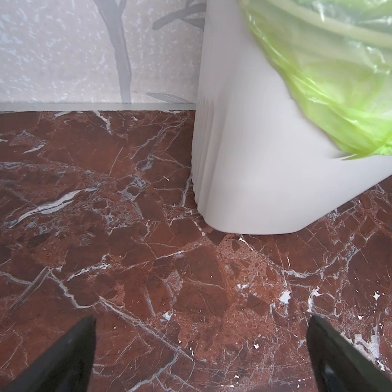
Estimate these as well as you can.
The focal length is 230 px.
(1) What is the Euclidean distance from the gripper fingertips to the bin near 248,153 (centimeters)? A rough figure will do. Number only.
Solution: 14
